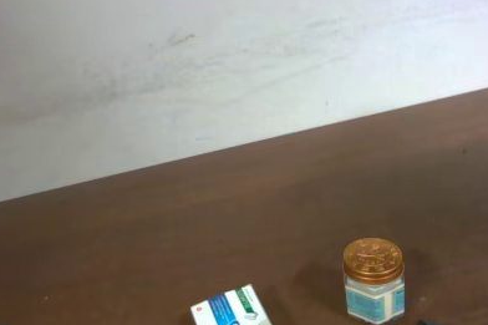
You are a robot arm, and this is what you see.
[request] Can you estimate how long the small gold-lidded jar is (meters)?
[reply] 0.061 metres
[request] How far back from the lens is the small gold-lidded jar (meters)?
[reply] 0.277 metres
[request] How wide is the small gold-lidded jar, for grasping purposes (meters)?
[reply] 0.039 metres
